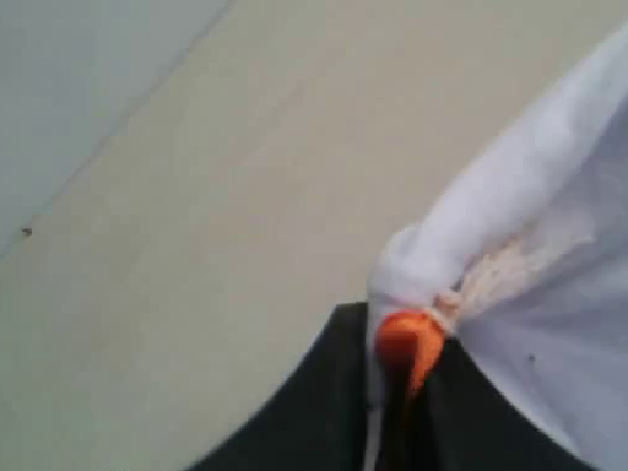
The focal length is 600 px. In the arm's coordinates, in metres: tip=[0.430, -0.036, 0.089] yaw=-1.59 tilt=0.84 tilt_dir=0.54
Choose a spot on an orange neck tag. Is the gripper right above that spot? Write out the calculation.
Orange neck tag: at (407, 344)
Where the gripper would land: (534, 366)
Error right in the image ≈ 0.016 m (measured parallel to the ground, though from here the point appears left of the landing spot)
Error up in the image ≈ -0.001 m
Image right, in the arm's axes = (cos(yaw), sin(yaw)) = (cos(-1.59), sin(-1.59)) = (-0.019, -1.000)
Image up, in the arm's axes = (-sin(yaw), cos(yaw)) = (1.000, -0.019)
Move = error right * image right + error up * image up = 0.016 * (-0.019, -1.000) + (-0.001) * (1.000, -0.019) = (-0.001, -0.016) m
Goal = tip + move = (0.430, -0.036) + (-0.001, -0.016) = (0.429, -0.052) m
Length of the move = sqrt((-0.001)^2 + (-0.016)^2) = 0.016 m
Lined up (within 0.02 m)? 0.016 < 0.02, so yes
